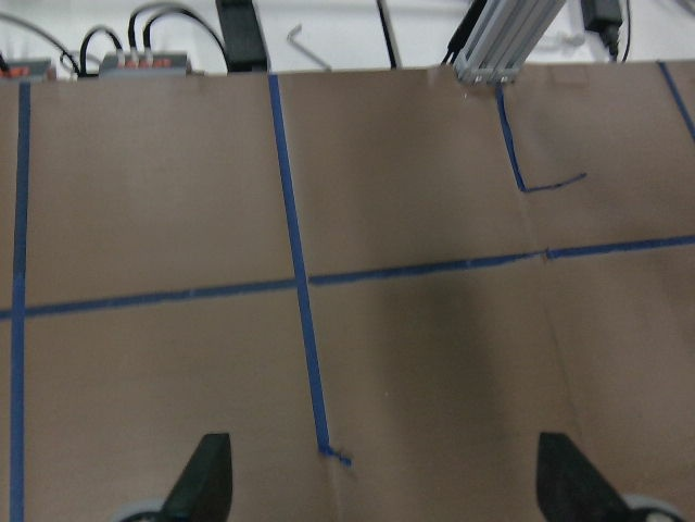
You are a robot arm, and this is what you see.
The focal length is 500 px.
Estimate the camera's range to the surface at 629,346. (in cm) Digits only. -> 50.6
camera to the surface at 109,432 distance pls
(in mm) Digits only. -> 406
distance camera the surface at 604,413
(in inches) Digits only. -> 18.6
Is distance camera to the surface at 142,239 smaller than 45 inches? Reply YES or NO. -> YES
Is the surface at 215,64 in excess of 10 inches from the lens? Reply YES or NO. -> YES
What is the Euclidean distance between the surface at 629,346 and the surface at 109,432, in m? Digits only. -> 0.489
